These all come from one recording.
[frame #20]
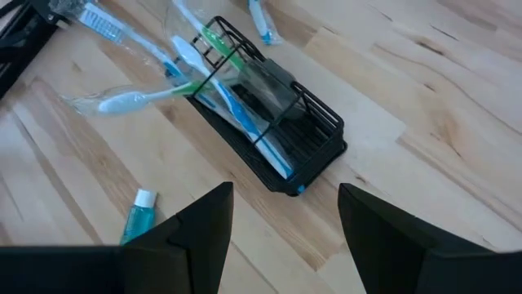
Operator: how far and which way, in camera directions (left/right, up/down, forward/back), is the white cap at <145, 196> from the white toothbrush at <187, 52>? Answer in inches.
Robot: 3.1 in to the left, 5.5 in down, 3.7 in forward
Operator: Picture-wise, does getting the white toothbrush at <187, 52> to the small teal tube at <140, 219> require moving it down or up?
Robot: Down
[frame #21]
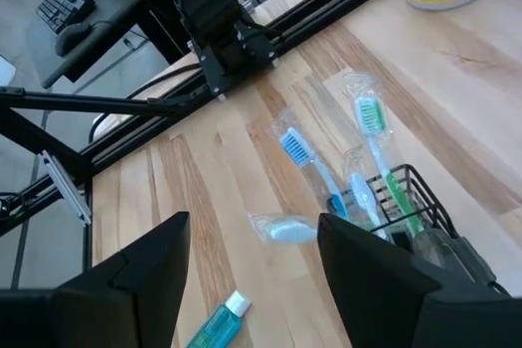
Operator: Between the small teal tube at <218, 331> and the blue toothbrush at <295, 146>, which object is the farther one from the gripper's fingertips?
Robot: The small teal tube
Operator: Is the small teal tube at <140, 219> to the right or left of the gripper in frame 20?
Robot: Left
